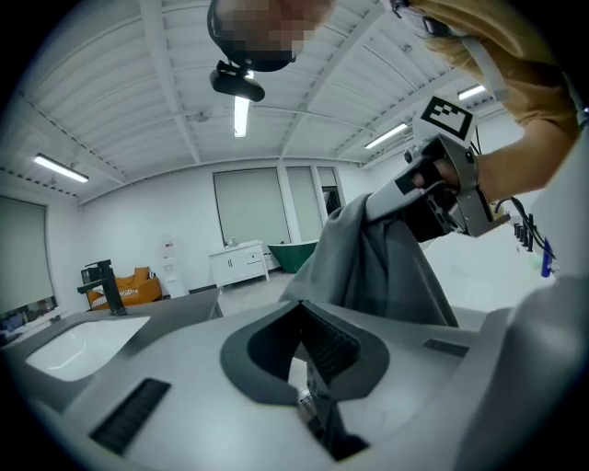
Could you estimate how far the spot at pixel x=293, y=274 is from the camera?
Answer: Looks like 271 centimeters.
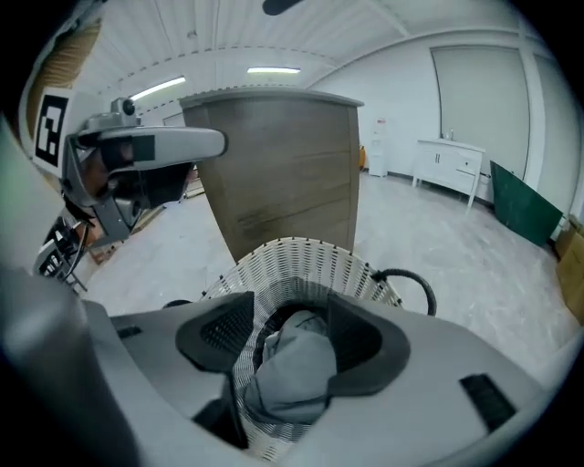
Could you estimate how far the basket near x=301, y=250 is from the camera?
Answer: Looks like 35 centimeters.
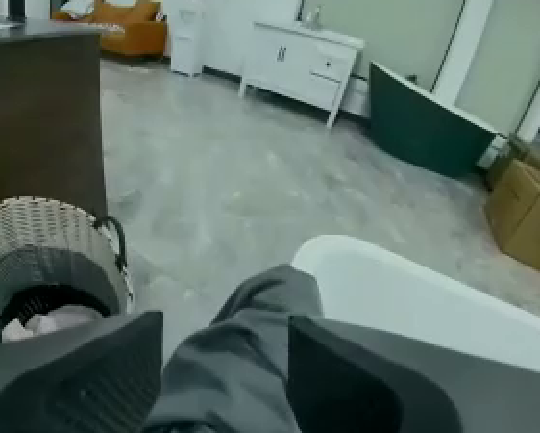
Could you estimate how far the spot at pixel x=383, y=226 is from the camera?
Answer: Looks like 155 centimeters.
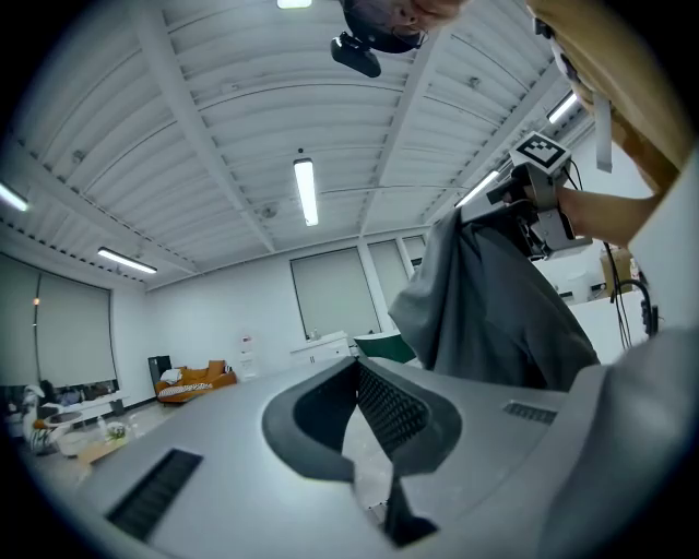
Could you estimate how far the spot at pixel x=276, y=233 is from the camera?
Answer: Looks like 284 centimeters.
